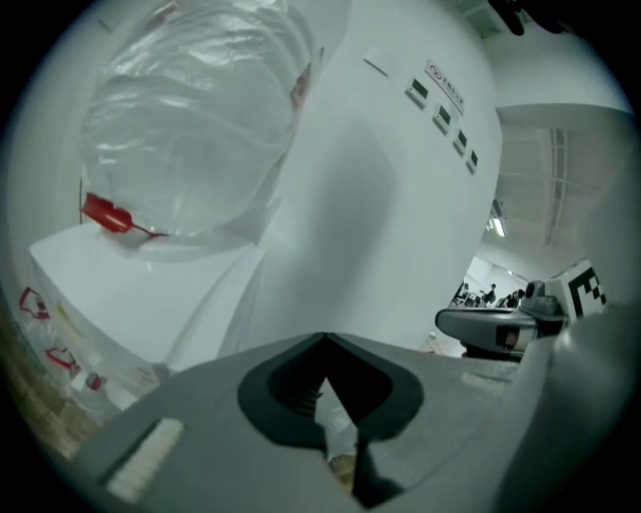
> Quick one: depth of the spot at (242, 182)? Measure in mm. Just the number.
144
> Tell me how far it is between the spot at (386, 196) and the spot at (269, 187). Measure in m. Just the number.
0.288
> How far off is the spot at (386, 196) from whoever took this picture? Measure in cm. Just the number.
36.6
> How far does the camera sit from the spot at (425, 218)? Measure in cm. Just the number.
42.7
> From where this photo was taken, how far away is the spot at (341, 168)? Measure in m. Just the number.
0.313
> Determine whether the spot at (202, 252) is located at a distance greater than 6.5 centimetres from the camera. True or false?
True.
